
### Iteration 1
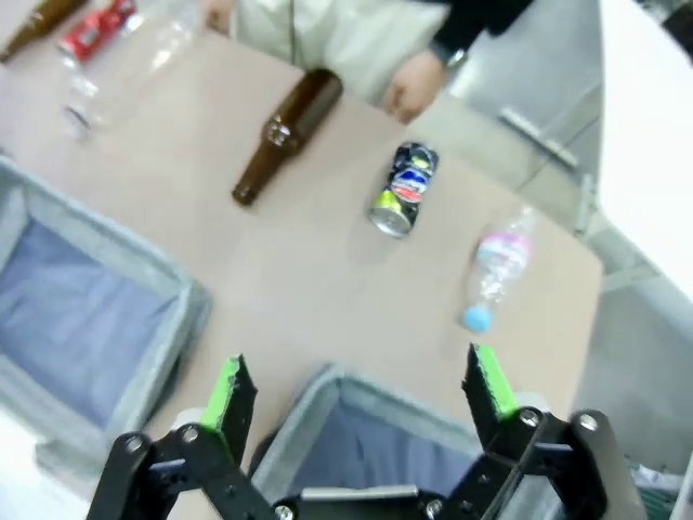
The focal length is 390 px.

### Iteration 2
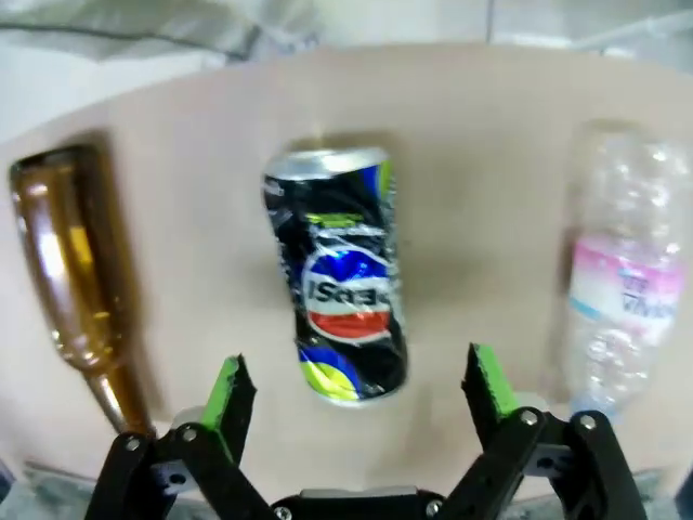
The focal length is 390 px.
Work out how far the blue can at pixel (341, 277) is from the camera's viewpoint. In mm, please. 157 mm
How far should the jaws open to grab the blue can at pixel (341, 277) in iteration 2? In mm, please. 46 mm
